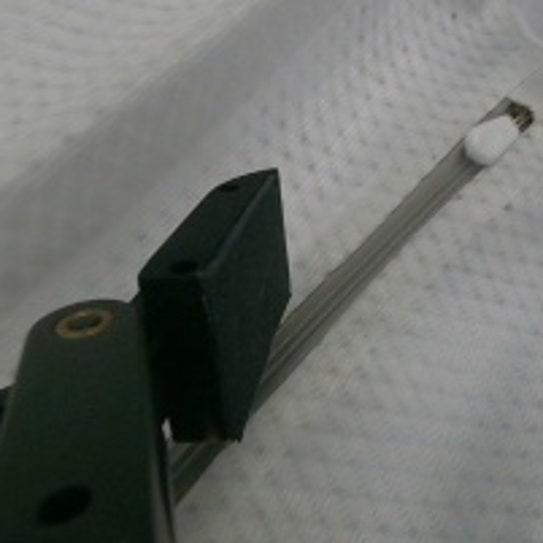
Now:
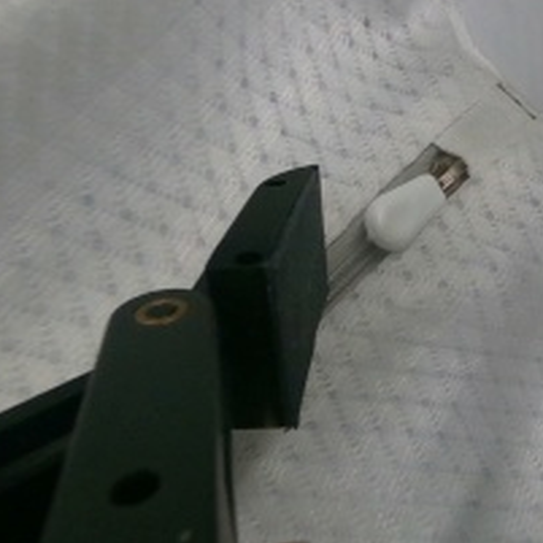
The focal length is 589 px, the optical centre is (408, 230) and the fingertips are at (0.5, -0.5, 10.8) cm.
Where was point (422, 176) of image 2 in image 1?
[502, 117]
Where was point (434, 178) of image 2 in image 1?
[510, 119]
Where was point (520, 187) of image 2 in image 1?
out of view
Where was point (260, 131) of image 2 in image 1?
[386, 87]
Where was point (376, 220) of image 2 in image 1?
[473, 143]
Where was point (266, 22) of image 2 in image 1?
[388, 13]
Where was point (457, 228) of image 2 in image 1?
[529, 153]
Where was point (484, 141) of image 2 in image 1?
out of view
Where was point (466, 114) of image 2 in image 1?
[529, 78]
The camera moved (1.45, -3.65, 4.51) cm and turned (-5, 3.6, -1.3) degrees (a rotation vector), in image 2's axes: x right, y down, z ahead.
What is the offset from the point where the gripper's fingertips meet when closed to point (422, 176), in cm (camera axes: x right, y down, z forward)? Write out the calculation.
Match in image 1: (502, 117)
Lens distortion: small
Corrected for the turn = (502, 117) rotated by (5, -3.6, 1.3) degrees = (469, 66)
Disparity in y = 66 − 176 = -110 px
Pixels from centre = 66 − 230 = -164 px
Depth = (focal length × move down − pixels from centre × move ahead) / disparity = (589 × (-3.65) − (-164) × 4.51) / (-110) = (-2149.85 − (-739.64)) / (-110) = -1410.21 / (-110) = 12.8 cm
Right of the camera = (x − centre x) × depth / focal length = (422 − 408) × 12.8 / 589 = 0.3 cm
Down from the camera = (y − centre y) × depth / focal length = (176 − 230) × 12.8 / 589 = -1.2 cm
Offset = (right, down, depth) − fingertips = (0.3, -1.2, 12.8) − (0.5, -0.5, 10.8) = (-0.2, -0.7, 2.0) cm
Between the fingers? no
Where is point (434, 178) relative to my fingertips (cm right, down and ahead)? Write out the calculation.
Match in image 1: (510, 119)
Lens distortion: small
Corrected for the turn = (510, 119) rotated by (5, -3.6, 1.3) degrees = (477, 68)
Disparity in y = 68 − 178 = -110 px
Pixels from centre = 68 − 230 = -162 px
Depth = (focal length × move down − pixels from centre × move ahead) / disparity = (589 × (-3.65) − (-162) × 4.51) / (-110) = (-2149.85 − (-730.62)) / (-110) = -1419.23 / (-110) = 12.9 cm
Right of the camera = (x − centre x) × depth / focal length = (434 − 408) × 12.9 / 589 = 0.6 cm
Down from the camera = (y − centre y) × depth / focal length = (178 − 230) × 12.9 / 589 = -1.1 cm
Offset = (right, down, depth) − fingertips = (0.6, -1.1, 12.9) − (0.5, -0.5, 10.8) = (0.1, -0.6, 2.1) cm
Between the fingers? no
